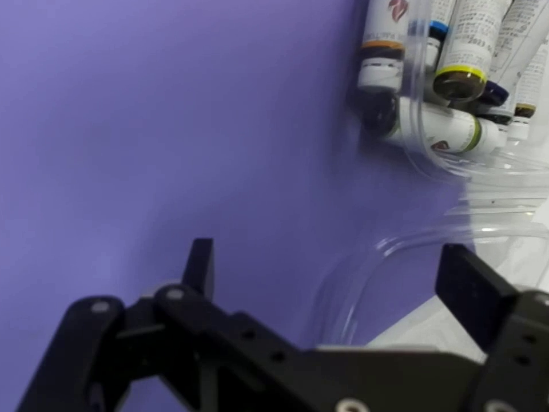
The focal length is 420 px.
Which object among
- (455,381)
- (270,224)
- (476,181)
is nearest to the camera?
(455,381)

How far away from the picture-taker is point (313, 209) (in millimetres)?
233

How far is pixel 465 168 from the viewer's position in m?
0.291

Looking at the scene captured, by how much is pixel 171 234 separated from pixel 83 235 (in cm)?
3.9

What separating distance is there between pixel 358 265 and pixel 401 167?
0.065 metres

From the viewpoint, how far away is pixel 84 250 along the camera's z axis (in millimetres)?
175

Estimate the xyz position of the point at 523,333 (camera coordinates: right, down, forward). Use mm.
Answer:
(55, 28, 97)

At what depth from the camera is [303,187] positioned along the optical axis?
0.745ft

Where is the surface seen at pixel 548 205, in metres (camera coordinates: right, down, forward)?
(0.220, 0.000, 0.352)

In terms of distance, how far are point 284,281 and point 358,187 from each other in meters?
0.069

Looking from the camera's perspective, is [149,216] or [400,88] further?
[400,88]

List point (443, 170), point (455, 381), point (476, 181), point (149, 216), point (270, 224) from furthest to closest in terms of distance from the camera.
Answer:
point (476, 181) → point (443, 170) → point (270, 224) → point (149, 216) → point (455, 381)

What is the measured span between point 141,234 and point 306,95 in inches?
4.28

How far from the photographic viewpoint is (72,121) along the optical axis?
0.542ft

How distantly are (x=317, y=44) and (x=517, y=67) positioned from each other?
0.372ft

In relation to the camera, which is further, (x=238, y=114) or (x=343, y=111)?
(x=343, y=111)

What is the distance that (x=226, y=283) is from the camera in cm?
21.3

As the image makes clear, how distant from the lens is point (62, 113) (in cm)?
16.3

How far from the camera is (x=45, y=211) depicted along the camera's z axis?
0.541ft

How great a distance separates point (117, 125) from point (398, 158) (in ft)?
0.541

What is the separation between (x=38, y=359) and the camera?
0.172m

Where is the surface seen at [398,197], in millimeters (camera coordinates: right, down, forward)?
(76, -5, 264)
